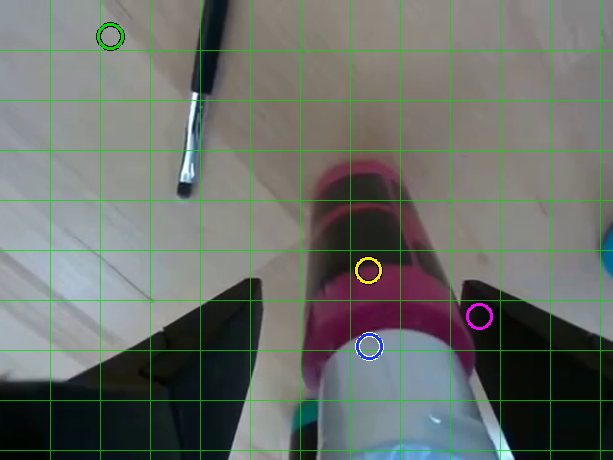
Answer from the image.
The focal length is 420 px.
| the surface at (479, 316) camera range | 9.3 cm |
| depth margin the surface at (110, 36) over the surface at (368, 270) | 4.3 cm |
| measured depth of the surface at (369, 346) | 6.6 cm |
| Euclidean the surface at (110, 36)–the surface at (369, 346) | 11.5 cm |
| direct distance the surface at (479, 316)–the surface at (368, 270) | 3.4 cm |
